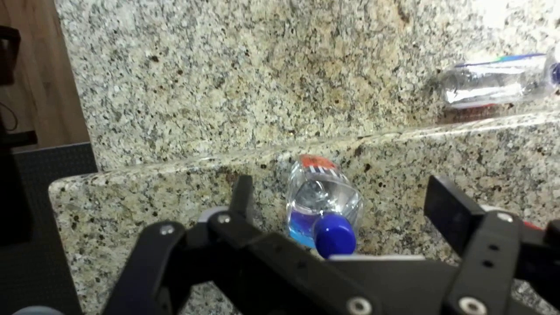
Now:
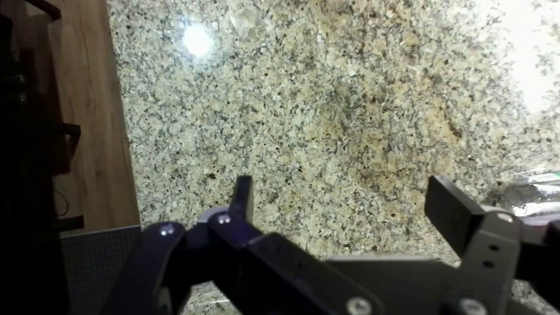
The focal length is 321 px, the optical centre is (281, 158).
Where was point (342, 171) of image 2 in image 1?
[290, 55]
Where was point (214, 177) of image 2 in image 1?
[157, 60]
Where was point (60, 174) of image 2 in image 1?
[4, 85]
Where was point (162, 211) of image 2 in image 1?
[103, 95]
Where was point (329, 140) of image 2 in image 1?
[277, 21]
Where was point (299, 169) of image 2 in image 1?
[246, 52]
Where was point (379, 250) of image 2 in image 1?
[323, 135]
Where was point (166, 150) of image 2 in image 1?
[103, 28]
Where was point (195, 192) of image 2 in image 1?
[138, 76]
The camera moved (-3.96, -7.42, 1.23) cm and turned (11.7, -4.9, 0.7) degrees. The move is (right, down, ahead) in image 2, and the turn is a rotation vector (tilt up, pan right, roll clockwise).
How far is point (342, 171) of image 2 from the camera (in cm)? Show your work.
Same point in image 1: (290, 55)
Lens distortion: small
Corrected for the turn = (290, 55) rotated by (-11.7, 4.9, -0.7) degrees = (316, 123)
Parallax in y = 123 − 171 = -48 px
Pixels from centre = 123 − 158 = -35 px
Depth = (focal length × move down − pixels from centre × move ahead) / parallax = (321 × (-7.42) − (-35) × 1.23) / (-48) = (-2381.82 − (-43.05)) / (-48) = -2338.77 / (-48) = 48.7 cm
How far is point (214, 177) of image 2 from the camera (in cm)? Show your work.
Same point in image 1: (157, 60)
Lens distortion: small
Corrected for the turn = (157, 60) rotated by (-11.7, 4.9, -0.7) degrees = (191, 131)
Parallax in y = 131 − 177 = -46 px
Pixels from centre = 131 − 158 = -27 px
Depth = (focal length × move down − pixels from centre × move ahead) / parallax = (321 × (-7.42) − (-27) × 1.23) / (-46) = (-2381.82 − (-33.21)) / (-46) = -2348.61 / (-46) = 51.1 cm
